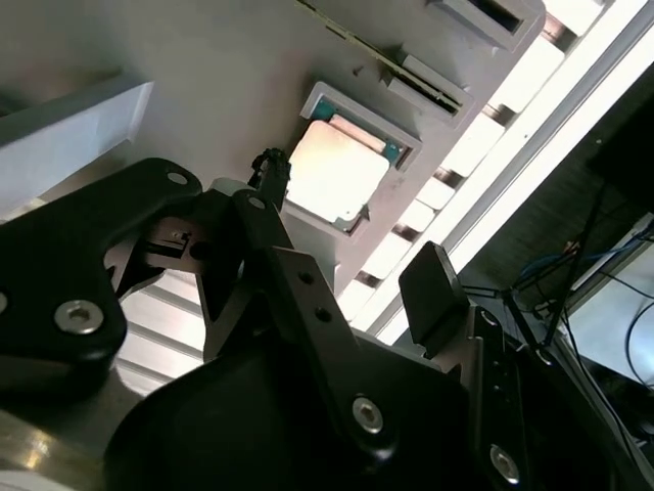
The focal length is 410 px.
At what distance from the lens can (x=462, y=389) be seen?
3.53 inches

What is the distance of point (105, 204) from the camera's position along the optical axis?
87 mm

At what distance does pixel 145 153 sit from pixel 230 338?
0.146 m

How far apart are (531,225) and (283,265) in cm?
123.9

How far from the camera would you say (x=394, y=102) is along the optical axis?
0.627ft

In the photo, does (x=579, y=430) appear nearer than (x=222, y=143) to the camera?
Yes

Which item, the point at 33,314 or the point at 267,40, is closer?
the point at 33,314

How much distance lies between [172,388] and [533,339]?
1.085m

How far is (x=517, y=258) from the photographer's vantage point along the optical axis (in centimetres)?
123.0

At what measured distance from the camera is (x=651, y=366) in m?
1.291

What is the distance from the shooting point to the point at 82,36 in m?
0.181

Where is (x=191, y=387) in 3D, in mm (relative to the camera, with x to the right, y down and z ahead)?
(-21, 23, 64)

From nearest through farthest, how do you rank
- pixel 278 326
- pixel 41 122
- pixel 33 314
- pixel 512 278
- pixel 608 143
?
1. pixel 33 314
2. pixel 278 326
3. pixel 41 122
4. pixel 608 143
5. pixel 512 278

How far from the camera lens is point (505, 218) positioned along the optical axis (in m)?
0.229

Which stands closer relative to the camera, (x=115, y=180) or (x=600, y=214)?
(x=115, y=180)

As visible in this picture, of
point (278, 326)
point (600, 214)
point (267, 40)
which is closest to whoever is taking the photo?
point (278, 326)

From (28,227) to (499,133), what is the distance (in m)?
0.200

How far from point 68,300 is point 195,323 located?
0.734 feet

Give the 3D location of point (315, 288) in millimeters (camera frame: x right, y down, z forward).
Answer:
(-2, 10, 88)

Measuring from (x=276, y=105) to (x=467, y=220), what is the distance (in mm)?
123

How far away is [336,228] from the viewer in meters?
0.214

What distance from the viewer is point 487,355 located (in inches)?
3.87

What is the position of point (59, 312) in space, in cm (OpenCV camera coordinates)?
(-4.1, 1.1, 6.2)
